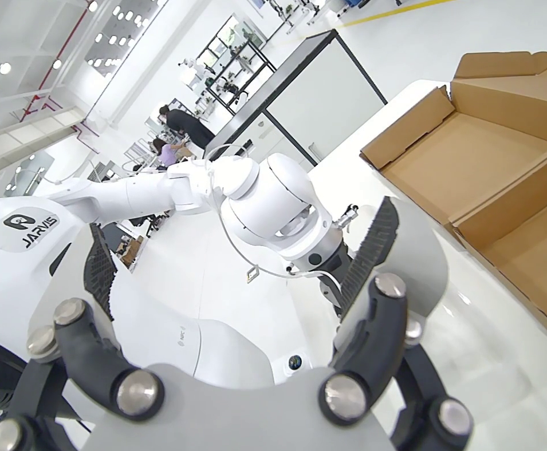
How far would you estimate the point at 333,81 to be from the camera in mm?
1012

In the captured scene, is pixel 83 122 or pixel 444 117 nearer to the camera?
pixel 444 117

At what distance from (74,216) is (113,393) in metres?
0.460

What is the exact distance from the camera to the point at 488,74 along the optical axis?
1.895ft

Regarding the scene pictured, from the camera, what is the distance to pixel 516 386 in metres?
0.297

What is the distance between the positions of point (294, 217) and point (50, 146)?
699.3 cm

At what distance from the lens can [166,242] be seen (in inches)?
170.15

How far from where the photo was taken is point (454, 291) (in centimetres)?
39.8

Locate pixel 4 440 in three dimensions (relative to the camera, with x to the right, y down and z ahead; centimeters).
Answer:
(-5.4, 4.4, 4.8)

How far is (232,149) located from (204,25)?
538.3 centimetres

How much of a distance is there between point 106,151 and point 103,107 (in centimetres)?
94.9

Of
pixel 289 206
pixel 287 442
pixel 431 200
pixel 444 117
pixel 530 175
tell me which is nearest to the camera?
pixel 287 442

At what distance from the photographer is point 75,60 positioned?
489.3cm

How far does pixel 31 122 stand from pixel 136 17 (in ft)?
9.771

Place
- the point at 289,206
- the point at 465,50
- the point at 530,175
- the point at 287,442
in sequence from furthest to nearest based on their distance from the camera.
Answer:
the point at 465,50, the point at 530,175, the point at 289,206, the point at 287,442

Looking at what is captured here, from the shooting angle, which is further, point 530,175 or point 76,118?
point 76,118

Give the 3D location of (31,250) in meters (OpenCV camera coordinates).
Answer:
(-0.303, 0.034, 0.309)

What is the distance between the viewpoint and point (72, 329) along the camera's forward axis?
0.071 metres

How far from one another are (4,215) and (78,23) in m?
6.487

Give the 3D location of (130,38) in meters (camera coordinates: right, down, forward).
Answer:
(-2.881, -3.731, 4.915)

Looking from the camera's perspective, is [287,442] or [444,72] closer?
[287,442]

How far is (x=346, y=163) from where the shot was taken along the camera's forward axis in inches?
31.24

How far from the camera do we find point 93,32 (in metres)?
4.625
